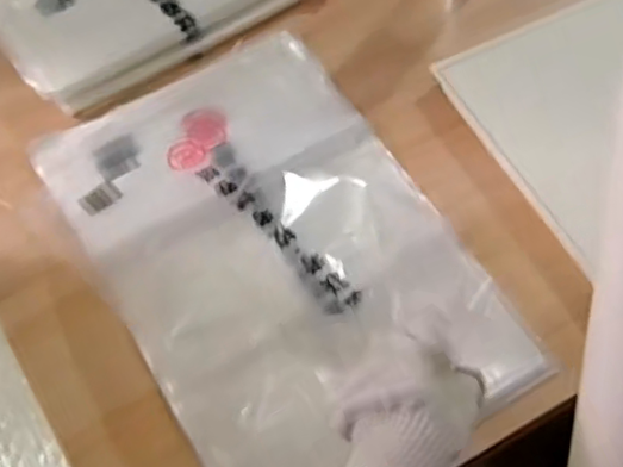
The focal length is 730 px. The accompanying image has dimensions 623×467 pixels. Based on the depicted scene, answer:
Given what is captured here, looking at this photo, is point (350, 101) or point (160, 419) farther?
point (350, 101)

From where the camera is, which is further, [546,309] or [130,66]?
[130,66]

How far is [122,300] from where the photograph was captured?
67.8 centimetres

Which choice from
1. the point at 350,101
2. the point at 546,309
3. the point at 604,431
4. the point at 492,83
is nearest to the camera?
the point at 604,431

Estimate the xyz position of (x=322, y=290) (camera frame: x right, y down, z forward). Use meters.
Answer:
(0.014, 0.051, 0.655)

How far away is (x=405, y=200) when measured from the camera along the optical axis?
71.0cm

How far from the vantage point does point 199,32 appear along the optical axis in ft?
2.829

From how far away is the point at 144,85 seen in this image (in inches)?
33.34

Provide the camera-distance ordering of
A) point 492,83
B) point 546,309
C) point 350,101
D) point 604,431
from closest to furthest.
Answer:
1. point 604,431
2. point 546,309
3. point 492,83
4. point 350,101

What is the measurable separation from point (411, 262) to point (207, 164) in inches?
9.53

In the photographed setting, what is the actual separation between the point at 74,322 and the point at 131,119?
0.748ft

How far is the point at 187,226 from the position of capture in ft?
2.347

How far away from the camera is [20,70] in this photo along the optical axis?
842 millimetres

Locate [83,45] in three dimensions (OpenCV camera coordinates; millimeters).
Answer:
(-228, -197, 871)

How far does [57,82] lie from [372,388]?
1.764 feet

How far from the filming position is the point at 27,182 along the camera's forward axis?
80.2cm

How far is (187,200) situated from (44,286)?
0.465 ft

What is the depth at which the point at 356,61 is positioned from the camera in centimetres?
84.0

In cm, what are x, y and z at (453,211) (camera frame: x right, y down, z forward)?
(14.8, -2.2, 74.0)

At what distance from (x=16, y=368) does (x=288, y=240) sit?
239mm

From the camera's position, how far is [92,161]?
800 millimetres

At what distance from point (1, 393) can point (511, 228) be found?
1.440ft

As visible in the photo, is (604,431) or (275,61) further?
(275,61)
